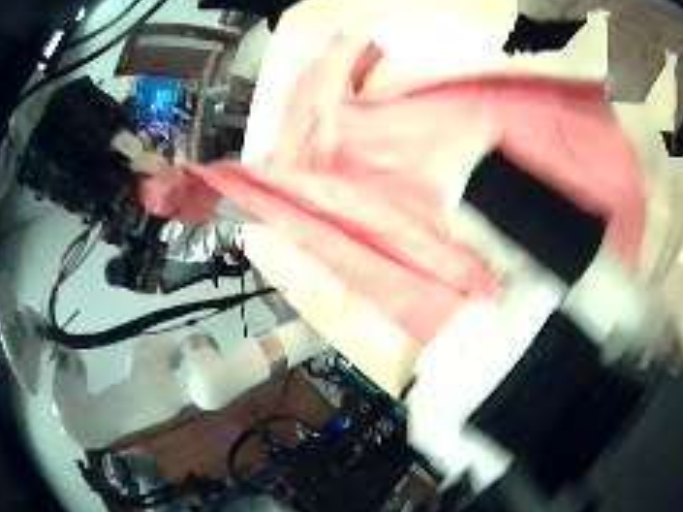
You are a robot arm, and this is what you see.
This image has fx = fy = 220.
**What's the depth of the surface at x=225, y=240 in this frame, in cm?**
about 137.3 centimetres

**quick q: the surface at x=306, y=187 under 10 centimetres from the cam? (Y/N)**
N

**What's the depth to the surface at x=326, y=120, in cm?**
about 33.3 centimetres

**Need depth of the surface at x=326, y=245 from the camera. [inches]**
about 7.8 inches

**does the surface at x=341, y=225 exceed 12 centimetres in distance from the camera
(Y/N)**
Y

